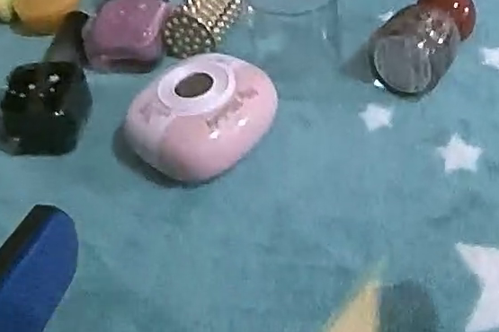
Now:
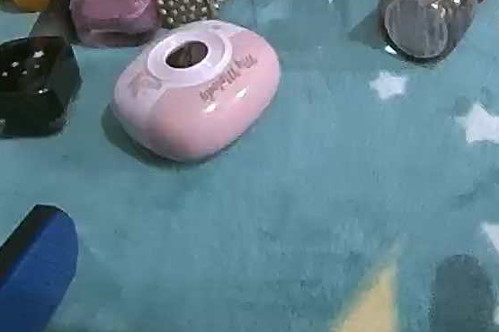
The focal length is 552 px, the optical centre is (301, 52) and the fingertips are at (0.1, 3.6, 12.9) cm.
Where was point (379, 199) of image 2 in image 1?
[365, 219]
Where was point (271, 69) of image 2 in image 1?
[270, 99]
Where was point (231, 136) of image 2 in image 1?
[233, 160]
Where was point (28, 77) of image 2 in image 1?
[44, 99]
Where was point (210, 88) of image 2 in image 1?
[215, 116]
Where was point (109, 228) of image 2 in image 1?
[119, 239]
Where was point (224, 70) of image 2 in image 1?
[228, 100]
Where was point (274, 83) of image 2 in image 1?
[272, 113]
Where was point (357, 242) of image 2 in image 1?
[345, 257]
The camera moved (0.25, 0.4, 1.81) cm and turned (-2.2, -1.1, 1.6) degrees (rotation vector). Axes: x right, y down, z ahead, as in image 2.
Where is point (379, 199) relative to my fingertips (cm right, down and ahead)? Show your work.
Match in image 1: (365, 219)
Lens distortion: small
Corrected for the turn = (365, 219) rotated by (2.2, 1.1, -1.6) degrees = (379, 195)
Shift in y = 195 − 199 = -4 px, too small to triangulate
Depth by eye ≈ 14.9 cm
Right of the camera ≈ 2.2 cm
Down from the camera ≈ 4.1 cm
Offset = (right, down, depth) − fingertips = (2.2, 4.1, 14.9) − (0.1, 3.6, 12.9) = (2.1, 0.5, 2.0) cm
Between the fingers? no
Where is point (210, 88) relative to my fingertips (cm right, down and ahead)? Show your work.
Match in image 1: (215, 116)
Lens distortion: small
Corrected for the turn = (215, 116) rotated by (2.2, 1.1, -1.6) degrees = (228, 97)
Shift in x = 228 − 210 = 18 px
Pixels from centre = 228 − 301 = -73 px
Depth = (focal length × move right − pixels from centre × move ahead) ÷ shift = (552 × 0.25 − (-73) × 1.81) ÷ 18 = (138 − (-132.13)) ÷ 18 = 270.13 ÷ 18 = 15.0 cm
Right of the camera = (x − centre x) × depth ÷ focal length = (210 − 301) × 15.0 ÷ 552 = -2.5 cm
Down from the camera = (y − centre y) × depth ÷ focal length = (88 − 52) × 15.0 ÷ 552 = 1.0 cm
Offset = (right, down, depth) − fingertips = (-2.5, 1.0, 15.0) − (0.1, 3.6, 12.9) = (-2.6, -2.6, 2.1) cm
Between the fingers? no
